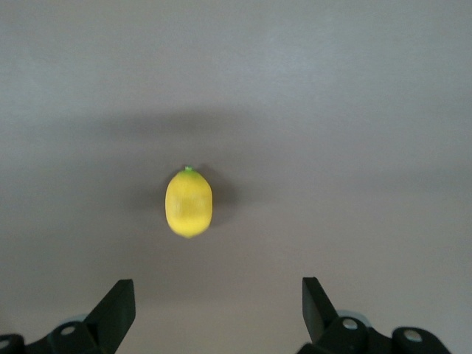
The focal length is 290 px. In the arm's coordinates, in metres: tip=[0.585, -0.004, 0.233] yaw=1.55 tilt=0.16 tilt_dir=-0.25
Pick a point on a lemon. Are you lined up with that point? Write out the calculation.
Lemon: pixel (189, 199)
Spot straight below the gripper: (234, 174)
Gap right in the picture ≈ -0.055 m
Gap up in the picture ≈ -0.019 m
Picture right, in the arm's axes = (cos(yaw), sin(yaw)) = (cos(1.55), sin(1.55)) = (0.021, 1.000)
Picture up, in the arm's axes = (-sin(yaw), cos(yaw)) = (-1.000, 0.021)
Move = gap right × picture right + gap up × picture up = -0.055 × (0.021, 1.000) + (-0.019) × (-1.000, 0.021) = (0.018, -0.055) m
New position = tip + move = (0.585, -0.004) + (0.018, -0.055) = (0.603, -0.059) m
Length of the move = √(0.018² + (-0.055)²) = 0.058 m
Lined up (within 0.02 m)? 0.058 ≥ 0.02, so no
